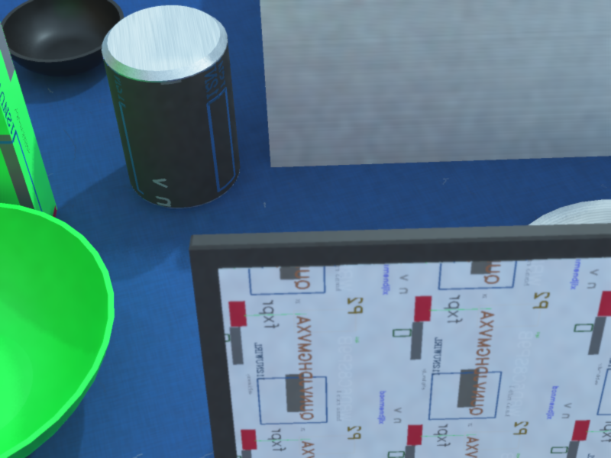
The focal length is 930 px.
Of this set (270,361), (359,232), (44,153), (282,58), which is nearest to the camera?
(359,232)

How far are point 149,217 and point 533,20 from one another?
0.266 m

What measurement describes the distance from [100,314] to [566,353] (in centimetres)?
25.9

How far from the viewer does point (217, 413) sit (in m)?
0.348

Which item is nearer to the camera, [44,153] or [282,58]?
[282,58]

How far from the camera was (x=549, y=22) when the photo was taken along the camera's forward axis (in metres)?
0.551

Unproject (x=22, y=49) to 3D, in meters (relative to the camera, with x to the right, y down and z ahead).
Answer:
(-0.216, -0.137, 0.711)

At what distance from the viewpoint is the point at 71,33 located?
734mm

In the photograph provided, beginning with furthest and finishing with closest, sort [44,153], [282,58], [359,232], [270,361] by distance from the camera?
[44,153], [282,58], [270,361], [359,232]

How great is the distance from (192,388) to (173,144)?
14.8cm

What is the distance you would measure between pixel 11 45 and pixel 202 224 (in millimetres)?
232

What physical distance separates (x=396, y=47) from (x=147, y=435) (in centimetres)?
26.7

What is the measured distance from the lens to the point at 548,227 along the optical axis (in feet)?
1.005

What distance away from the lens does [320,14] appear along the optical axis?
54.3 centimetres

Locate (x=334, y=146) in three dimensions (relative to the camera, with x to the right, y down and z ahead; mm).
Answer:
(19, -55, 617)

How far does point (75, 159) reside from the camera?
639mm

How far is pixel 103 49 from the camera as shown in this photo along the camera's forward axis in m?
0.544

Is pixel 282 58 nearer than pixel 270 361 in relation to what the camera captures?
No

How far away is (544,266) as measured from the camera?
1.012 ft

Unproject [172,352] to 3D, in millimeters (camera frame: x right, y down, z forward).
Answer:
(-75, 69, 525)

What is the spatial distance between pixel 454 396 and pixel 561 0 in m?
0.292

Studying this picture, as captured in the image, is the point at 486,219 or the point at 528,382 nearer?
the point at 528,382

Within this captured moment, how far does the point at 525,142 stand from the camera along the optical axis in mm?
619
